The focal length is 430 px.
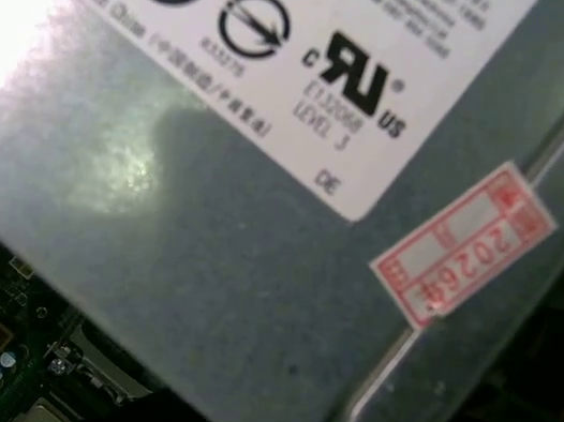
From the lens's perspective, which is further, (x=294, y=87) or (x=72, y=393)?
(x=72, y=393)

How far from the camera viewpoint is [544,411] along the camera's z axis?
0.165m

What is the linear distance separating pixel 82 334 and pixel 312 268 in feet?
0.526

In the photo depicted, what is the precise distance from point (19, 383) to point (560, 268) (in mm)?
187

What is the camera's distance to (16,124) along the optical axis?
0.032 m

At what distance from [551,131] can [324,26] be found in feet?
0.070

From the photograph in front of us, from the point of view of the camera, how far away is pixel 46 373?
160mm

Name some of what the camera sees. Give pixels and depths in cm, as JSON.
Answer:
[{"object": "grey power supply wall", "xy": [235, 235], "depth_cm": 3.3}]

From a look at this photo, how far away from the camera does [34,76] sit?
3.3 centimetres

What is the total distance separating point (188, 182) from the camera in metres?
0.033

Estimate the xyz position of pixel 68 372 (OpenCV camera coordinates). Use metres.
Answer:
(-0.085, 0.064, 0.161)

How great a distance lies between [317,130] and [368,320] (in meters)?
0.016

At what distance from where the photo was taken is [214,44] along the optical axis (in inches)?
1.36

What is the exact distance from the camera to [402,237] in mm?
35

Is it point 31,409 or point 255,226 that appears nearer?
point 255,226

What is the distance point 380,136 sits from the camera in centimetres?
3.5

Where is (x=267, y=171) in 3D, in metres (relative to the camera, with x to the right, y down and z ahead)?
(-0.001, -0.003, 0.034)
